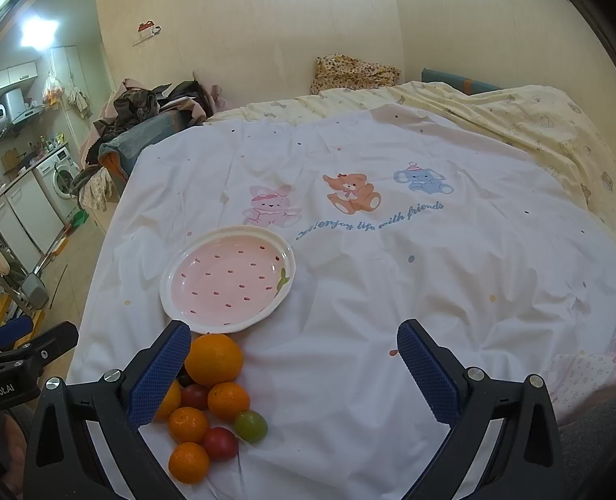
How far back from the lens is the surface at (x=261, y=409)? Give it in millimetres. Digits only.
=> 208
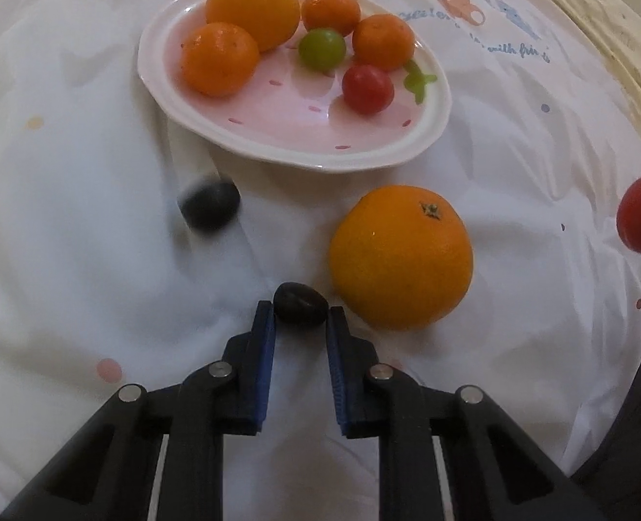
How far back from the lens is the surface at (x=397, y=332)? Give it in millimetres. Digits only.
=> 138
